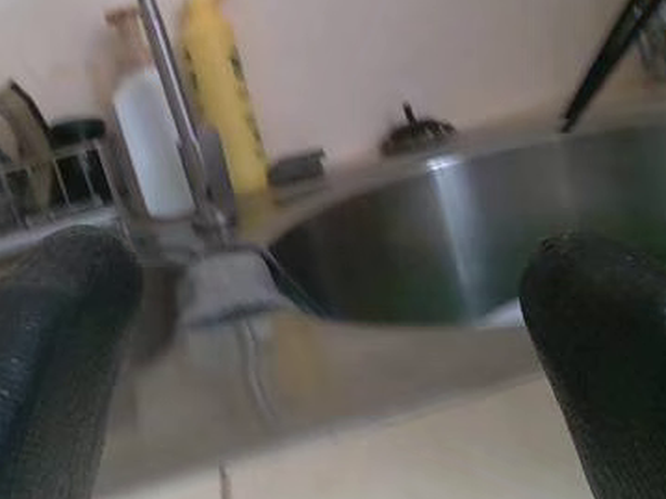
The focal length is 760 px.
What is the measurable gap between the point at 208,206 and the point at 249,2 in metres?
0.214

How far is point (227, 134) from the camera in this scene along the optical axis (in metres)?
0.671

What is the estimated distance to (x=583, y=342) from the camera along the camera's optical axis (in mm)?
90

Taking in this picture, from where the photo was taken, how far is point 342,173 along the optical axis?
0.693 m

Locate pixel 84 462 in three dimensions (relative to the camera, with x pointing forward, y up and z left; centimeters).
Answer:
(7.9, -2.2, 2.6)

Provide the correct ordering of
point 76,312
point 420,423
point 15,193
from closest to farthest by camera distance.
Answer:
point 76,312 → point 420,423 → point 15,193

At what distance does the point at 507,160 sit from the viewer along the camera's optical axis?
2.136 ft

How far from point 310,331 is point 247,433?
98 millimetres

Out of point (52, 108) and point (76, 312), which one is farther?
point (52, 108)

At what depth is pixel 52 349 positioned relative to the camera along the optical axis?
0.070 metres

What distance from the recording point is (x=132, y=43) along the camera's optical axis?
645mm

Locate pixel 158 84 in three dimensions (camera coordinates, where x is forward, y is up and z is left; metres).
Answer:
(0.630, 0.142, 0.150)

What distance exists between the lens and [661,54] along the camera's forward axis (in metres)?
0.682

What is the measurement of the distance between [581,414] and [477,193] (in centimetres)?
56.9

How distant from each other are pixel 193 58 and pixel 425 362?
0.450m

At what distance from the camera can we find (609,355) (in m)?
0.084

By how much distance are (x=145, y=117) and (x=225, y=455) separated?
1.449 ft

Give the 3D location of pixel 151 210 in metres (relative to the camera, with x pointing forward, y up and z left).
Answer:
(0.661, 0.035, 0.162)

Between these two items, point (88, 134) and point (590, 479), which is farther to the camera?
point (88, 134)

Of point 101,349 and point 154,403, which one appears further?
point 154,403

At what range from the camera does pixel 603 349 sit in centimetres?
8.5

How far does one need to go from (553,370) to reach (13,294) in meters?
0.066

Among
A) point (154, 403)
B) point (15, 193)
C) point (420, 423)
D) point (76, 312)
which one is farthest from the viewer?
point (15, 193)
